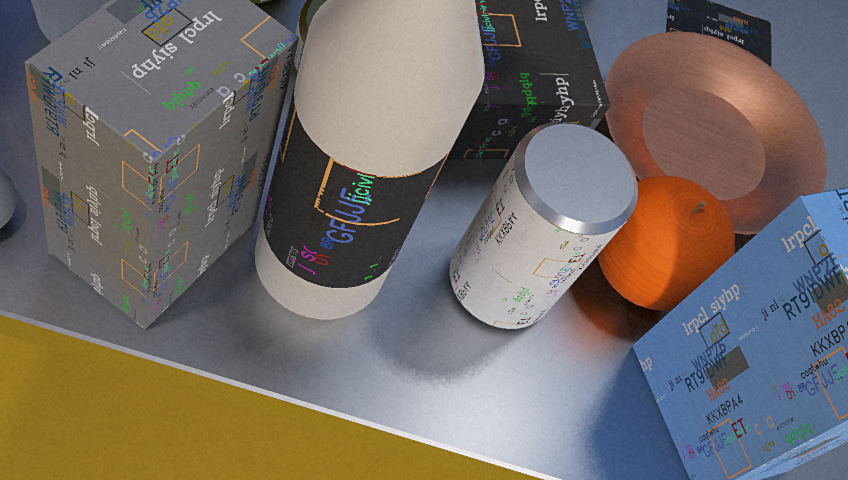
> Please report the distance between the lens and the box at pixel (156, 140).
Roughly 391 mm.
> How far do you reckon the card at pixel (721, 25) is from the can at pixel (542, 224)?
Straight line: 356 mm.
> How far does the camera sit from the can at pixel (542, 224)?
Roughly 484 mm from the viewpoint.
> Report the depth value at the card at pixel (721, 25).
It's about 756 mm away.
